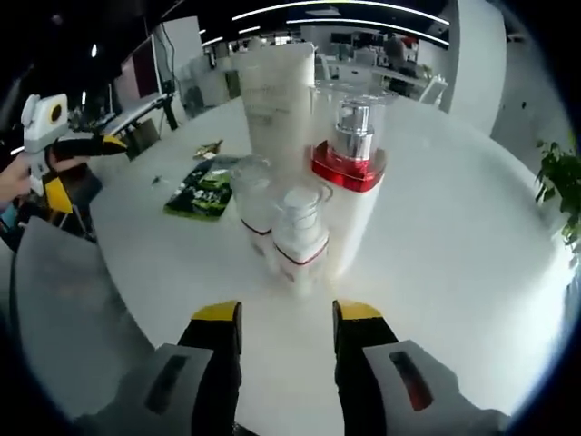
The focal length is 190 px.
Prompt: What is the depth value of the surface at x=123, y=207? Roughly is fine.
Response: Maybe 29 centimetres.

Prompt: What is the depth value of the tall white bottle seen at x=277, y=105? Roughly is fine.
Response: Maybe 9 centimetres.

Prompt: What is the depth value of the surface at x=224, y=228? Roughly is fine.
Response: Maybe 24 centimetres.

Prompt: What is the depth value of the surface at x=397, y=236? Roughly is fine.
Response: Maybe 21 centimetres.

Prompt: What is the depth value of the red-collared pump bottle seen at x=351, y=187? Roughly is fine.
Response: Maybe 9 centimetres.

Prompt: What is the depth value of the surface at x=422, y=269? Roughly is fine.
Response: Maybe 18 centimetres.

